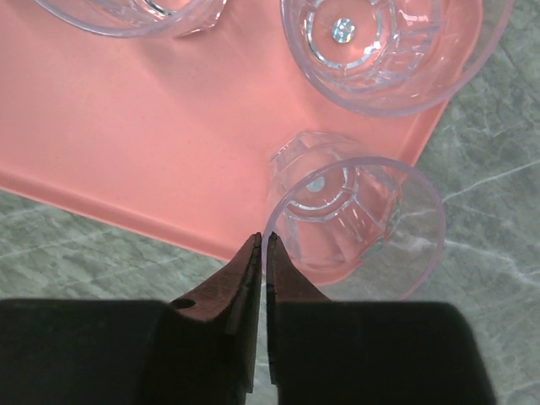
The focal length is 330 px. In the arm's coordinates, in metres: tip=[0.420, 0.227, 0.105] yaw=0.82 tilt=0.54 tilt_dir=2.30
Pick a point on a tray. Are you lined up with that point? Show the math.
Tray: pixel (147, 137)
Going straight down, the gripper lands at: (264, 186)
Offset right in the picture ≈ -0.076 m
Offset up in the picture ≈ 0.036 m
Picture right, in the arm's axes = (cos(yaw), sin(yaw)) = (cos(0.82), sin(0.82)) = (0.682, 0.731)
Picture up, in the arm's axes = (-sin(yaw), cos(yaw)) = (-0.731, 0.682)
Move = offset right · picture right + offset up · picture up = -0.076 · (0.682, 0.731) + 0.036 · (-0.731, 0.682) = (-0.078, -0.031) m
Target = tip + move = (0.420, 0.227) + (-0.078, -0.031) = (0.342, 0.196) m
Distance to move = √((-0.078)² + (-0.031)²) = 0.084 m
Lined up (within 0.02 m)? 0.084 ≥ 0.02, so no
